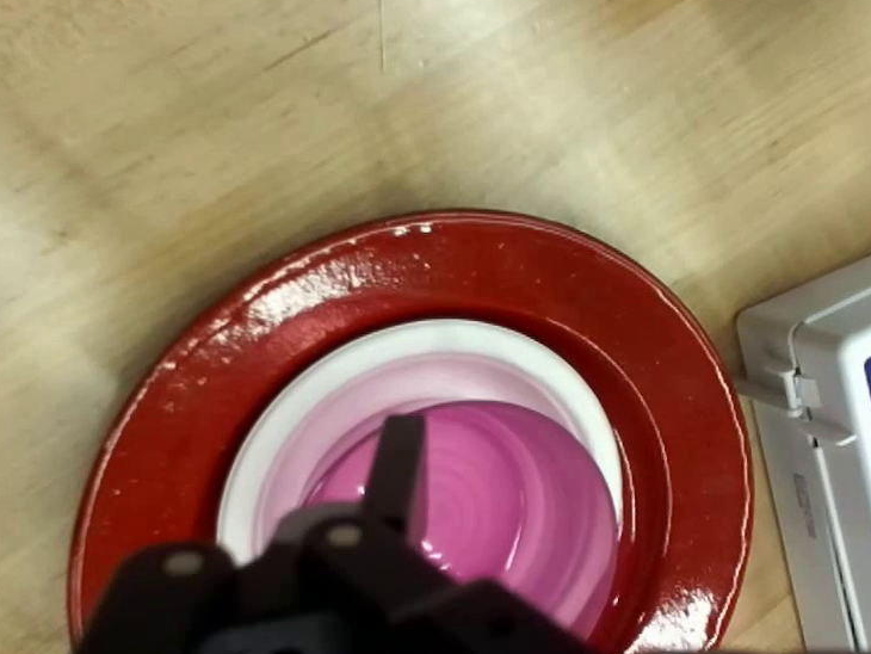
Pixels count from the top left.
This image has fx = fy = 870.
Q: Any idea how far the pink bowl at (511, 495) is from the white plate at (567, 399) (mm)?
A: ~45 mm
